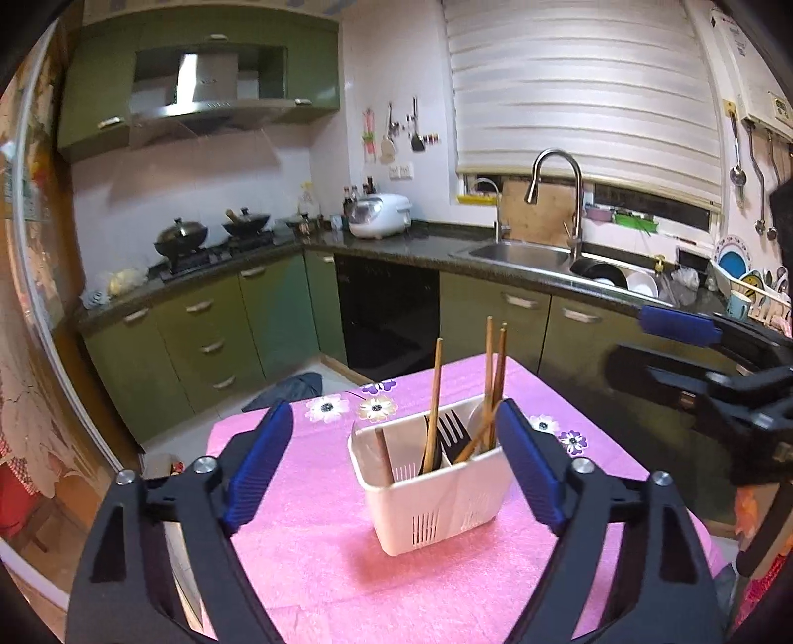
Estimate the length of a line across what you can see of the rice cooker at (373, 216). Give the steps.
Real span ~ 30.1 cm
Edge pixels: (350, 216), (410, 216)
Apparent span = 410 - 350 = 60 px
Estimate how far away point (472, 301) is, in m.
0.993
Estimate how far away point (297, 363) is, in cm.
179.9
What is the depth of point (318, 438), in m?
0.429
